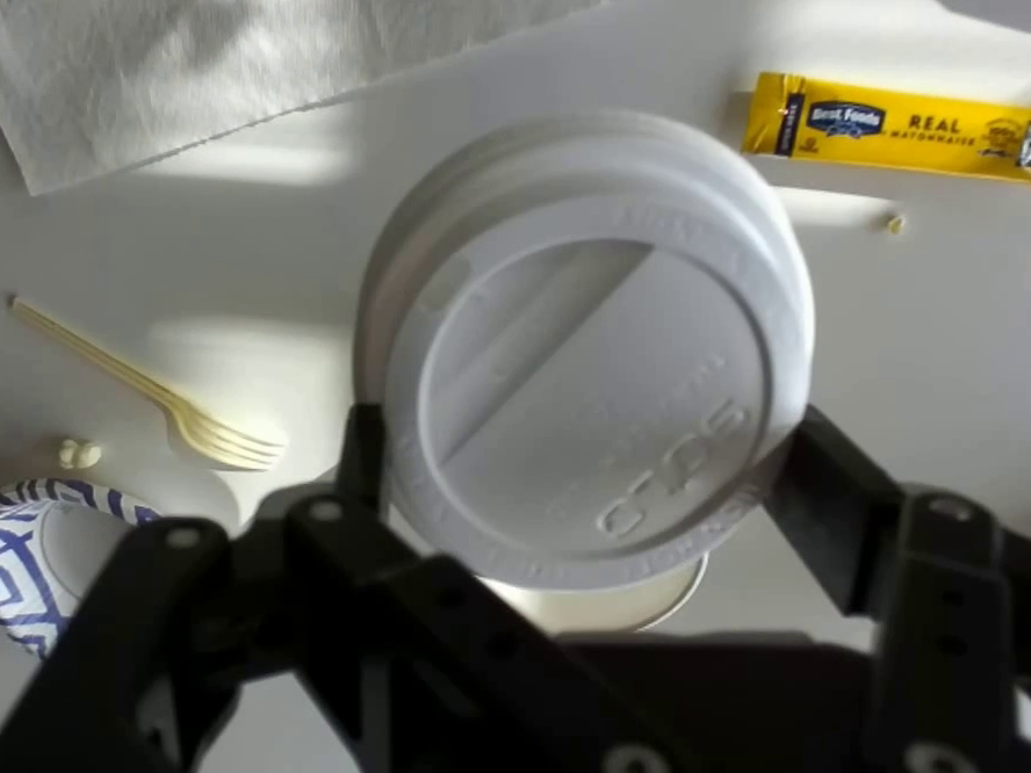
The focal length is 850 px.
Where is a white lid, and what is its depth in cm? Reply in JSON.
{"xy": [585, 322], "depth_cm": 14.5}
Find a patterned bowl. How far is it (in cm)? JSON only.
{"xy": [49, 525], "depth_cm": 49.1}
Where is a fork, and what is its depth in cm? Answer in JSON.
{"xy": [245, 452], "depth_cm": 43.1}
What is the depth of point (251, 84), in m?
0.345
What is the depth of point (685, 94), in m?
0.314
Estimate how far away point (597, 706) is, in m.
0.075
